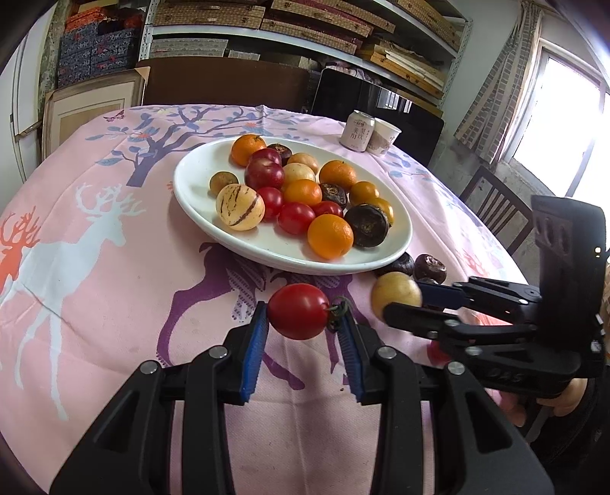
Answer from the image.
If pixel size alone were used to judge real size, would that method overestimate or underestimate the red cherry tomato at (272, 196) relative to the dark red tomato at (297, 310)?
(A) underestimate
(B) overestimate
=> A
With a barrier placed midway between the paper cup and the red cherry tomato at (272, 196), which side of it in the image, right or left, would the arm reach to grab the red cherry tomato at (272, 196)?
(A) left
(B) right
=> A
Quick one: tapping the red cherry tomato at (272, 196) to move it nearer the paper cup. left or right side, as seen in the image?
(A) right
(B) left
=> B
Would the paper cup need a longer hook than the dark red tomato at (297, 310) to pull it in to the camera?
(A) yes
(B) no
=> A
